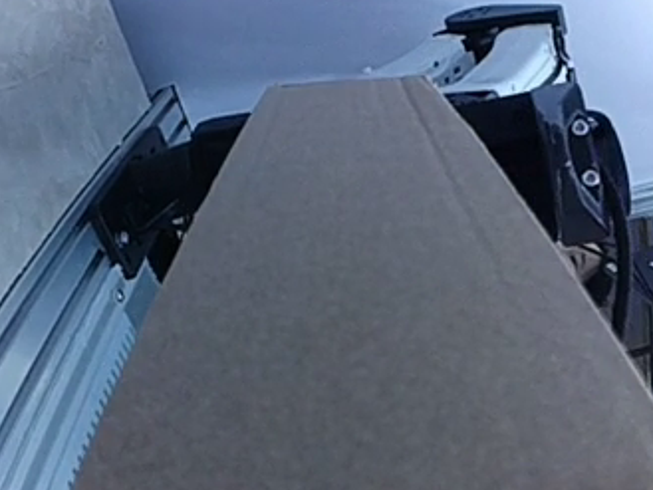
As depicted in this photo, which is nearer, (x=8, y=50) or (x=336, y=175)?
(x=336, y=175)

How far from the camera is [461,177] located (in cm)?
11.0

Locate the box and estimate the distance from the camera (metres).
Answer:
[378, 360], 0.066 metres

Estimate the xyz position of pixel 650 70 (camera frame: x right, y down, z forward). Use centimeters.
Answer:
(37.5, -21.4, 74.9)

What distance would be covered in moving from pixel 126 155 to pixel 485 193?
0.549 m

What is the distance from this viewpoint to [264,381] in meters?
0.065

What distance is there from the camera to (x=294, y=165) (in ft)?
0.407

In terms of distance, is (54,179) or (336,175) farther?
(54,179)

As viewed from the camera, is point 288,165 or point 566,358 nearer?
point 566,358

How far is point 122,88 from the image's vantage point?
0.644m

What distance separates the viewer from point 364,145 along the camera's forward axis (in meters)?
0.130

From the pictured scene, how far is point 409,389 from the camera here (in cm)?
6.1

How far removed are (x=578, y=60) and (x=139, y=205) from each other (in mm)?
507

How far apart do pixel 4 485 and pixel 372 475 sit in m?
0.341

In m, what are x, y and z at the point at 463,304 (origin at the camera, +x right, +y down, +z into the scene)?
(0.015, 0.006, 0.073)

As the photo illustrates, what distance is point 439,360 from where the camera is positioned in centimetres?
6.5

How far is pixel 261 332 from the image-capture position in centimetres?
7.3

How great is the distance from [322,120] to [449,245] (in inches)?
2.92
